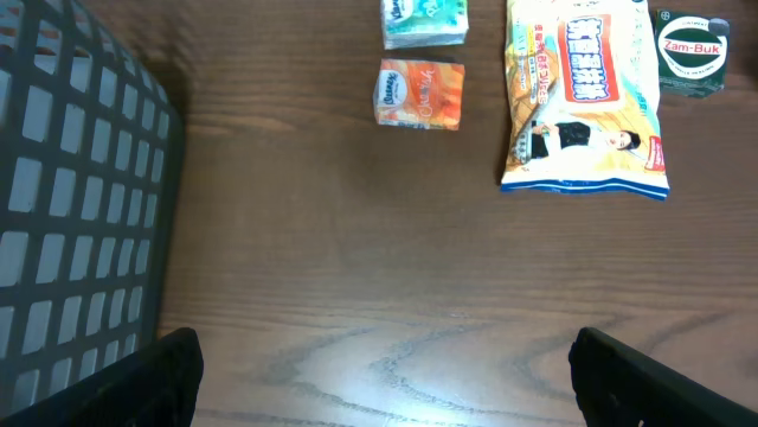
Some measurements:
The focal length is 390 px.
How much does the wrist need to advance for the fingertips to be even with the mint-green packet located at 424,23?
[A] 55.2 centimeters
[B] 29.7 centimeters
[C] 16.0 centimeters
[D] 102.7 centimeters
B
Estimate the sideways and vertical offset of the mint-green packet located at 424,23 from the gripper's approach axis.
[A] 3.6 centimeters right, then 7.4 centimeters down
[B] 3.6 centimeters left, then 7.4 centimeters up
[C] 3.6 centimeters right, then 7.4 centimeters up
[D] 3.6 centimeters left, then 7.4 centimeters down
C
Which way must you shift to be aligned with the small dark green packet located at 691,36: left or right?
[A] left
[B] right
B
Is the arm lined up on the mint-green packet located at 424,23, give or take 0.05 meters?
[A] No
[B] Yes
A
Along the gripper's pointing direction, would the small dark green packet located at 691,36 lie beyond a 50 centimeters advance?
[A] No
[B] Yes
A
